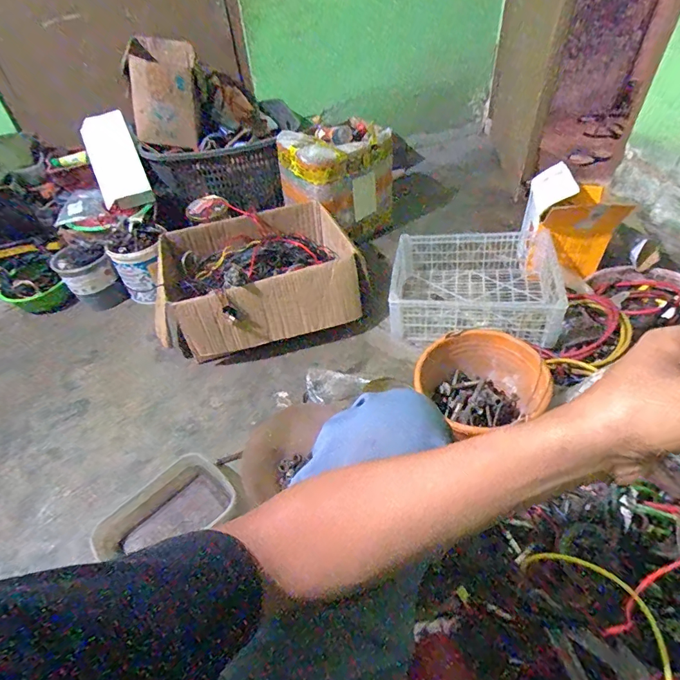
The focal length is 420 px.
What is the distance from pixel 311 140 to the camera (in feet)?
4.190

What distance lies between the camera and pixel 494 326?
41.29 inches

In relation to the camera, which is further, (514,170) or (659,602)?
(514,170)

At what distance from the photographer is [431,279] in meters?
1.239

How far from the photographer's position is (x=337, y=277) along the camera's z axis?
3.518 ft

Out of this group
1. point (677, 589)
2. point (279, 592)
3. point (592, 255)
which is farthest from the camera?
point (592, 255)

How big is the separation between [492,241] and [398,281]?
30.5 centimetres

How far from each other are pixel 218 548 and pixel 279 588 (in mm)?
53

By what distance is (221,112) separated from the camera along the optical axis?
125.5 centimetres

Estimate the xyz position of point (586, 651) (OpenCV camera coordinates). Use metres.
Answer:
(0.352, 0.444, 0.593)

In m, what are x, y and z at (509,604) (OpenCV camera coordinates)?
(0.272, 0.424, 0.667)

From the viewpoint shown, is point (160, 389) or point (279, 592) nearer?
point (279, 592)

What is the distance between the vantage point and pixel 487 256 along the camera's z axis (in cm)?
120.6

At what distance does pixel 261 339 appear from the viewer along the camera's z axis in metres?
1.073

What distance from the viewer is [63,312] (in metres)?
1.215

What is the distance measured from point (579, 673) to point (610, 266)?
958 mm

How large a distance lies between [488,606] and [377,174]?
116.0 centimetres

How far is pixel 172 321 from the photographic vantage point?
1033mm

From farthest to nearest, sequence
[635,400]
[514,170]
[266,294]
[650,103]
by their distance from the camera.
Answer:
[514,170]
[650,103]
[266,294]
[635,400]

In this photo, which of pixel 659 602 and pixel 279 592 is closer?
pixel 279 592

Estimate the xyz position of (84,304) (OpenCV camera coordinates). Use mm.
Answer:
(-758, -106, 1235)

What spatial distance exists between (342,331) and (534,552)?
65.0 cm

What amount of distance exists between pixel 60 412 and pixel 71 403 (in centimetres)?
3.0
